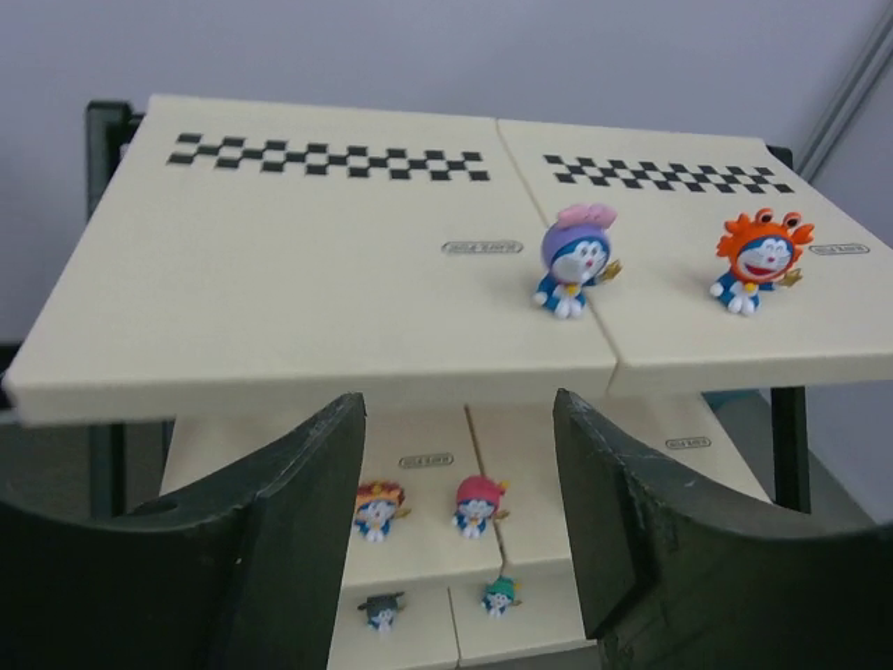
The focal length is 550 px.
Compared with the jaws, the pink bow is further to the right in the image.
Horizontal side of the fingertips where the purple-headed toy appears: right
